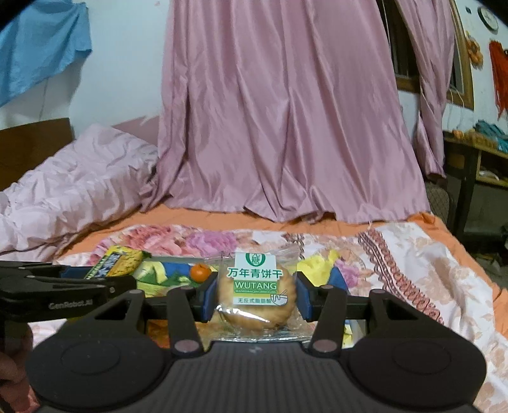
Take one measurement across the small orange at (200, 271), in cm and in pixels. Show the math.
True size: about 3.6 cm
Opposite edges: (192, 280), (207, 265)
Size in the image = sqrt((207 - 192)^2 + (280 - 265)^2) = 21 px
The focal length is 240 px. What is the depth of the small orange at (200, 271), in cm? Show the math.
Distance = focal length * true size / size in the image = 240 * 3.6 / 21 = 41.1 cm
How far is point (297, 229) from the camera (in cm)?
67.5
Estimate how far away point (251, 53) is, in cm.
73.6
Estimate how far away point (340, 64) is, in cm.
72.2
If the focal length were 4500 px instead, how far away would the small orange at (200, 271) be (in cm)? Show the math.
Distance = focal length * true size / size in the image = 4500 * 3.6 / 21 = 771.4 cm
